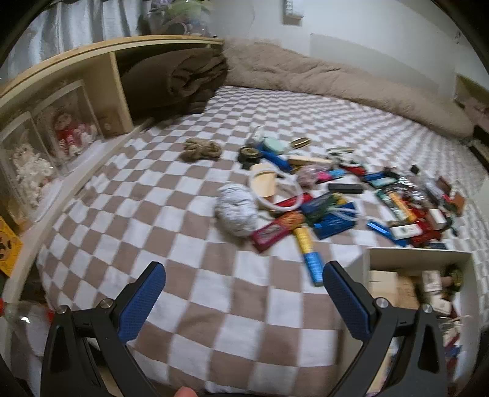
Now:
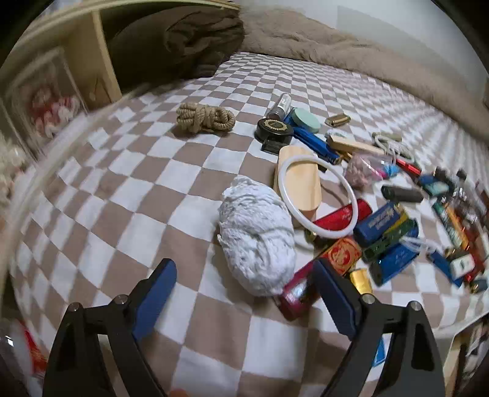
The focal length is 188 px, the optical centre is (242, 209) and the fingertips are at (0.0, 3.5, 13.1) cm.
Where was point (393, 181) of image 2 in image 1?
[338, 180]
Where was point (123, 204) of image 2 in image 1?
[154, 202]
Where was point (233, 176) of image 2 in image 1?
[224, 183]
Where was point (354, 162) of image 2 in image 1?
[303, 170]
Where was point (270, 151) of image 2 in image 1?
[246, 169]
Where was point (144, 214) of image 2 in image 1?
[170, 206]
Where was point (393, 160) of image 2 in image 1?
[339, 166]
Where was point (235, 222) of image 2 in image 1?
[224, 200]
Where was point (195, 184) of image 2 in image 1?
[200, 189]
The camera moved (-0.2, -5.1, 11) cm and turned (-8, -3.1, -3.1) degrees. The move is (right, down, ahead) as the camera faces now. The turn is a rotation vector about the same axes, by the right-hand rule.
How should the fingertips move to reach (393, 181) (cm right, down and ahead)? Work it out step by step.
Same point in image 1: (338, 180)
Lens distortion: too large to triangulate
Depth by eye ≈ 19.8 cm
Right of the camera ≈ 21.2 cm
Down from the camera ≈ -3.9 cm
From the fingertips = (right, down, depth) − fingertips = (21.2, -3.9, 19.8) − (0.0, 3.5, 13.1) = (21.2, -7.4, 6.7) cm
Would closing now pinch that exact spot? no
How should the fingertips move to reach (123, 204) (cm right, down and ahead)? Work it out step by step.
Same point in image 1: (154, 202)
Lens distortion: too large to triangulate
Depth by eye ≈ 15.7 cm
Right of the camera ≈ -11.7 cm
Down from the camera ≈ -0.5 cm
From the fingertips = (right, down, depth) − fingertips = (-11.7, -0.5, 15.7) − (0.0, 3.5, 13.1) = (-11.7, -4.0, 2.6) cm
Would closing now pinch that exact spot? no
